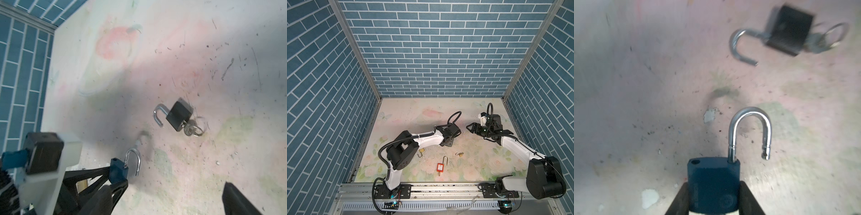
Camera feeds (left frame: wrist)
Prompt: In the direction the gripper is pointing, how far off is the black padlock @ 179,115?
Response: 12.9 cm.

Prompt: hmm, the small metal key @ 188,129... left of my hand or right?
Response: Right.

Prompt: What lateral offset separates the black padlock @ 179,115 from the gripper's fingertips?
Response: Right: 2.3 cm.

